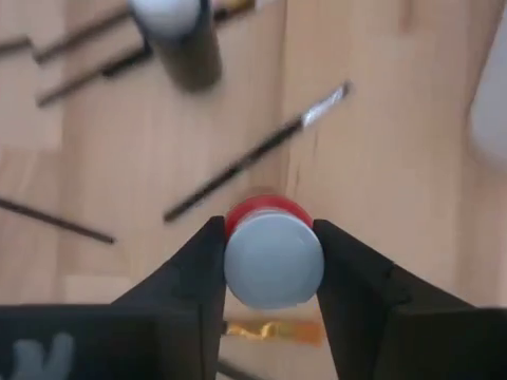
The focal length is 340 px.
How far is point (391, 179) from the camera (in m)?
0.213
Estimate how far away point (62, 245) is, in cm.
21.5
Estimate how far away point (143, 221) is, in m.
0.214
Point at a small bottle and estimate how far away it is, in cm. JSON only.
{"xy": [174, 21], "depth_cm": 12.8}
